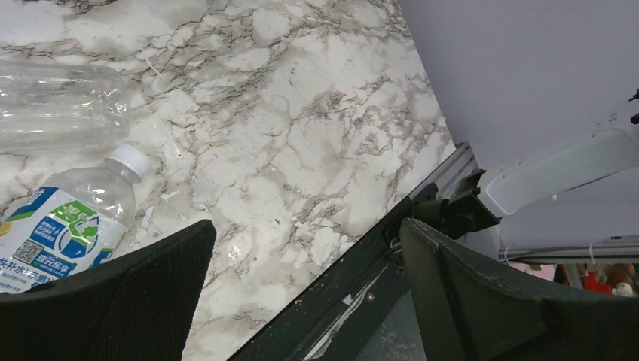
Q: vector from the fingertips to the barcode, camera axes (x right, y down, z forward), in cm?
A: [-17.5, 2.2, 5.3]
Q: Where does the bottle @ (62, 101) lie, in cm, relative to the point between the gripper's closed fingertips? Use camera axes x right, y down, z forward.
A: [-21.7, -9.1, 13.0]
